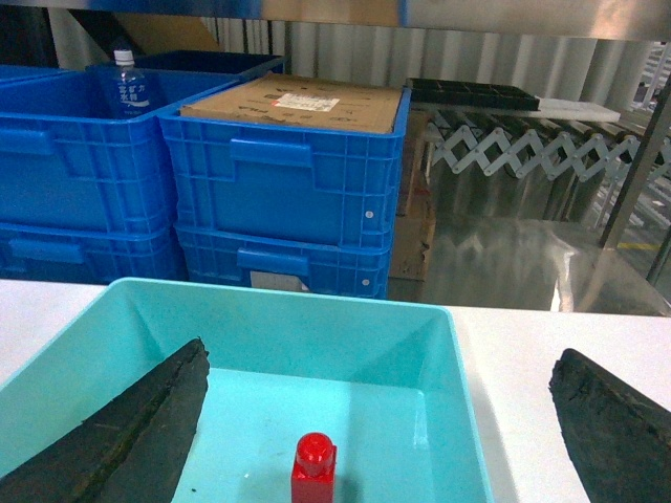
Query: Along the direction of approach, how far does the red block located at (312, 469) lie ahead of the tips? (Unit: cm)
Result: 10.6 centimetres
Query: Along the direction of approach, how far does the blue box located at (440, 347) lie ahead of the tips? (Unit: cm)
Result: 21.2 centimetres
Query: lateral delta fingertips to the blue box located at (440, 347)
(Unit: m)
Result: 0.076 metres right
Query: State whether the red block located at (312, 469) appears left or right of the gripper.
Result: Left
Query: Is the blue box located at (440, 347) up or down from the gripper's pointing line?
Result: Down
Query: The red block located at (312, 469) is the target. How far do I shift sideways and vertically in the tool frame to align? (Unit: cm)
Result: 3.1 centimetres left, 20.6 centimetres down
